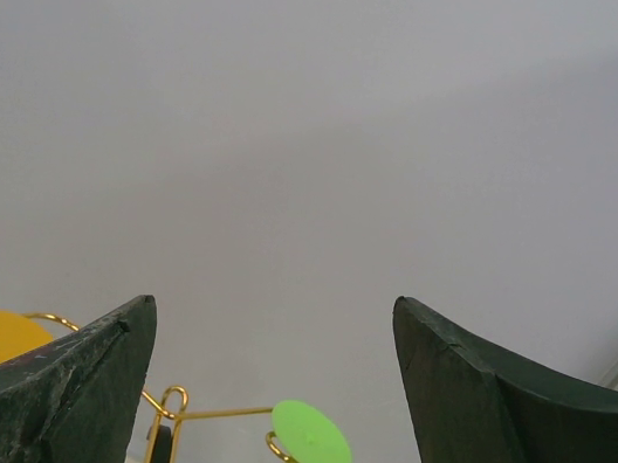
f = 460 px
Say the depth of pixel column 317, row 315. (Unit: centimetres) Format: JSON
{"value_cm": 55.7}
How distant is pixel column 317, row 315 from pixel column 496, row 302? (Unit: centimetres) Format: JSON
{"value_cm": 21.3}
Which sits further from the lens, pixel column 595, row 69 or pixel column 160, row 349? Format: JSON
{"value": "pixel column 160, row 349"}
